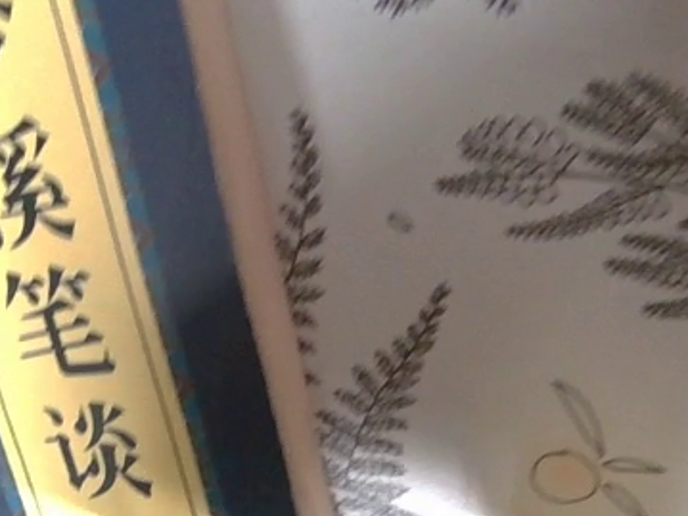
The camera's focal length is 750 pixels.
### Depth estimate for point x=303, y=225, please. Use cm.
9.7 cm.

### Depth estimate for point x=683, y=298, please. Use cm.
9.2 cm.

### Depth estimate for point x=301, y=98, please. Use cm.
9.3 cm.

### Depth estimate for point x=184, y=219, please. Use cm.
9.2 cm.

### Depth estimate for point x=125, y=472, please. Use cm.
10.3 cm.

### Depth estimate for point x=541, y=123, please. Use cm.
8.9 cm.

